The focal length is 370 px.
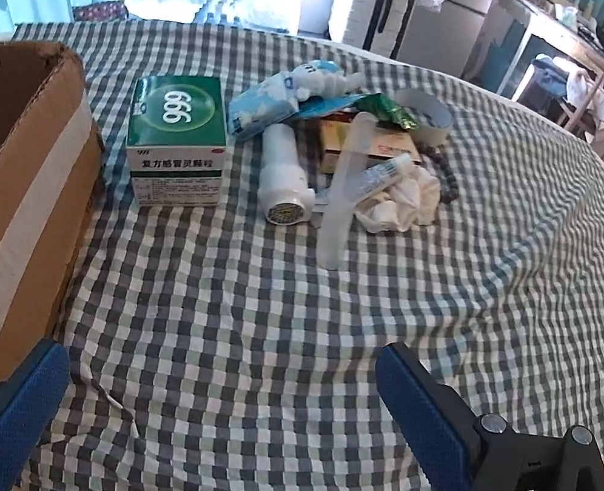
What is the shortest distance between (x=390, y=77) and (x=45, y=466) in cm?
56.8

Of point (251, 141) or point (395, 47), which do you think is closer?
point (251, 141)

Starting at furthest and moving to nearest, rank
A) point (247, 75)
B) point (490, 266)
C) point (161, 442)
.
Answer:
point (247, 75), point (490, 266), point (161, 442)

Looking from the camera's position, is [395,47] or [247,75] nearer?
[247,75]

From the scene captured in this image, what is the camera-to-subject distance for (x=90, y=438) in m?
0.20

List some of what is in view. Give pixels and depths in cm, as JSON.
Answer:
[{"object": "crumpled white cloth", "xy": [400, 201], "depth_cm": 34.3}, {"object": "green-and-white checked cloth", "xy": [236, 307], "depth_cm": 27.4}, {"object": "long translucent strip", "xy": [342, 192], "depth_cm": 33.7}, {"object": "small white tube", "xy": [385, 174], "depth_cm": 34.3}, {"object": "flat yellow-red card box", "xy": [390, 143], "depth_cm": 37.3}, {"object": "green foil wrapper", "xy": [388, 112], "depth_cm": 36.7}]

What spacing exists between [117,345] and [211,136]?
169 millimetres

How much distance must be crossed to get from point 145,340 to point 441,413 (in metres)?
0.22

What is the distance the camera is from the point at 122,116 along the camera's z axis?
1.143ft

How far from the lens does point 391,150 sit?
0.37 m

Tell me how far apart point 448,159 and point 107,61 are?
1.458 ft

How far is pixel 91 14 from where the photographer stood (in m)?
1.22

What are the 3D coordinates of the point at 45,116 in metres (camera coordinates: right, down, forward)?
(-0.143, -0.075, 0.167)

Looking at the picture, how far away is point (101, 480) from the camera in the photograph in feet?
0.60

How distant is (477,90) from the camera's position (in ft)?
1.80

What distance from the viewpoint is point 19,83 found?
20.1 centimetres

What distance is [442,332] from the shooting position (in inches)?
12.03

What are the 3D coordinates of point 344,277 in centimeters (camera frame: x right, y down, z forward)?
(3.7, 2.7, 31.5)
